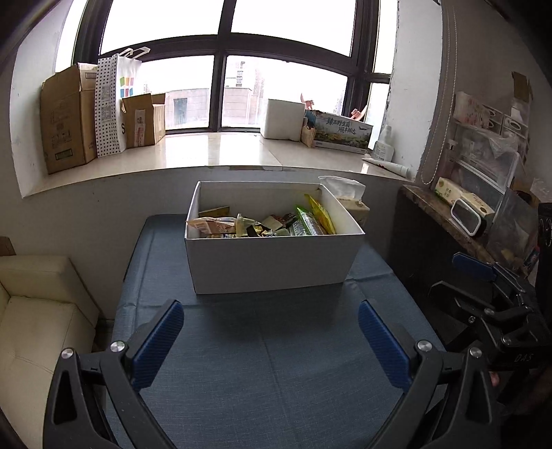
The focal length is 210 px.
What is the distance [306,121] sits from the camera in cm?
79.0

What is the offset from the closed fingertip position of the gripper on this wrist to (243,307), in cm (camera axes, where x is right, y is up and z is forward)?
(-4.7, -7.8, 20.6)

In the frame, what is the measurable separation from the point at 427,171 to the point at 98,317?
5.190 ft

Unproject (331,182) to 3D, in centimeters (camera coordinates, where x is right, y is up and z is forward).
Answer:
(14.8, 14.5, 51.0)

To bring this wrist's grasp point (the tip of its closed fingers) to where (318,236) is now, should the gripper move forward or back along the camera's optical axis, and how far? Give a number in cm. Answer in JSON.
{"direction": "forward", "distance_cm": 18.5}

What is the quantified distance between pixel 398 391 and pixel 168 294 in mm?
419

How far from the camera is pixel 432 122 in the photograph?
20.63 inches

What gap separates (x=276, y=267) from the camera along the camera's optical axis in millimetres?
337

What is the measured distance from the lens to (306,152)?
0.720 meters

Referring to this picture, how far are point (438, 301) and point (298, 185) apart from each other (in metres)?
0.412

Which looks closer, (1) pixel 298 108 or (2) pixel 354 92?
(1) pixel 298 108

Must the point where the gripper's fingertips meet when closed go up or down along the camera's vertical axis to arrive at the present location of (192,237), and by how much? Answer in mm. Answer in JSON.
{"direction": "up", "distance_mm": 38}

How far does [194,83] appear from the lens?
75.3cm

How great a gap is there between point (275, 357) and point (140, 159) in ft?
2.072

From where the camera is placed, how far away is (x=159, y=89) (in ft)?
2.356

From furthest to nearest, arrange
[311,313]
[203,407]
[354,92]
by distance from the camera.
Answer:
1. [354,92]
2. [311,313]
3. [203,407]

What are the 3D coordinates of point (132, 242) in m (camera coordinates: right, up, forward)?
(-0.425, -0.009, 0.547)

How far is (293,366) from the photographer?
0.263m

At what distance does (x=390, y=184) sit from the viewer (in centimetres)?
66.0

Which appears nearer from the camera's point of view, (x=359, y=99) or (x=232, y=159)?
(x=232, y=159)

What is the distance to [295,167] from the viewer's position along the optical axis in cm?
55.1

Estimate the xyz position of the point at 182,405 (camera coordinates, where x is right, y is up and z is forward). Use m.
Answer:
(-0.116, -0.213, 0.192)

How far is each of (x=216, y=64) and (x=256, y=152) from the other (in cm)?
57.7

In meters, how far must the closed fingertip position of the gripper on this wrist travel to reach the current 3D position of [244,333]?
0.204

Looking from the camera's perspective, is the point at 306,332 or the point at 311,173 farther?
the point at 311,173

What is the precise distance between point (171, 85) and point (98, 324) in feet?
3.963

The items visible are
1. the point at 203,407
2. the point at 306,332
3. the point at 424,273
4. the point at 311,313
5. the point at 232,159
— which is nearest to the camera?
the point at 203,407
